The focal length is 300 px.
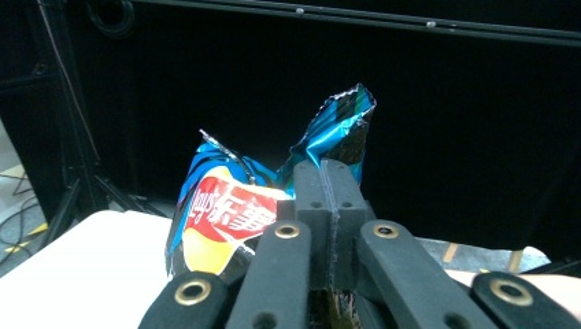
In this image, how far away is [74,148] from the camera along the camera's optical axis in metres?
1.182

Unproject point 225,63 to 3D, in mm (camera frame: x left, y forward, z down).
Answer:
(260, 1180, -401)

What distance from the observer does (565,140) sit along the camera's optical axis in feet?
3.613

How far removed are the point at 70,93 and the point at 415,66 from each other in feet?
4.234

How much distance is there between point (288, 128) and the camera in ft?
4.110

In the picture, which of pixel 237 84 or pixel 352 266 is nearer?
pixel 352 266

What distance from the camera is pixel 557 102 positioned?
3.458ft

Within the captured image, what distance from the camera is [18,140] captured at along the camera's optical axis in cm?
102.2

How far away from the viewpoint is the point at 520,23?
3.251ft

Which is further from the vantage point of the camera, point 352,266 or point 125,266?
point 125,266

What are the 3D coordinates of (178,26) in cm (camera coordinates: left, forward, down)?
(43.5, 115.0, -53.6)

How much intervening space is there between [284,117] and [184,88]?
1.445 ft

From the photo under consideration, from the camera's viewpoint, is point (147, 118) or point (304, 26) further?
point (147, 118)

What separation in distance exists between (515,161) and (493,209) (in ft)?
0.759

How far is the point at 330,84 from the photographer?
1.148 m

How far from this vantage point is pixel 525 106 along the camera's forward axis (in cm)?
107.7

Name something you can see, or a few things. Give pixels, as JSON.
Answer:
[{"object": "chip bag", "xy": [226, 217]}]

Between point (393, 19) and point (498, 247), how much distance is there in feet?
3.672
